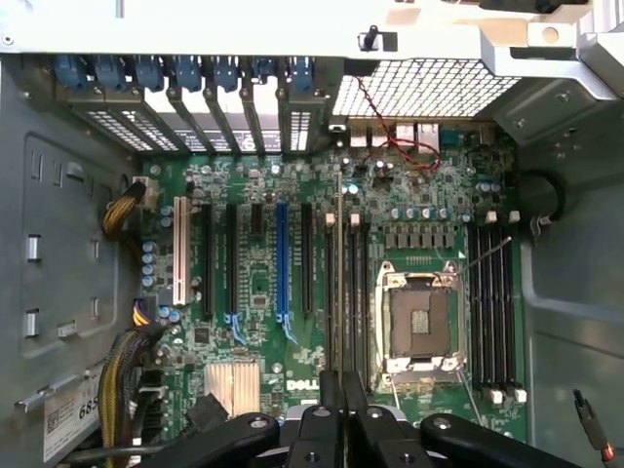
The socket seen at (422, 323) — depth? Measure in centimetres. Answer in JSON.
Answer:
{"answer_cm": 32.8}
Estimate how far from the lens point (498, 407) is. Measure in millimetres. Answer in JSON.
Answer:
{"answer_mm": 330}
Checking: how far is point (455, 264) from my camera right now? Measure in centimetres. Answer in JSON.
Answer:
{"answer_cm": 33.4}
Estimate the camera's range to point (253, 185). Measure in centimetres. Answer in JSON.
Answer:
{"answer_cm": 32.8}
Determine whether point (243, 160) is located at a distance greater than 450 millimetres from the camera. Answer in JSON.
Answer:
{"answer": false}
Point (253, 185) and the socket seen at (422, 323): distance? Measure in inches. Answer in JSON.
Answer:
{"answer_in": 7.4}
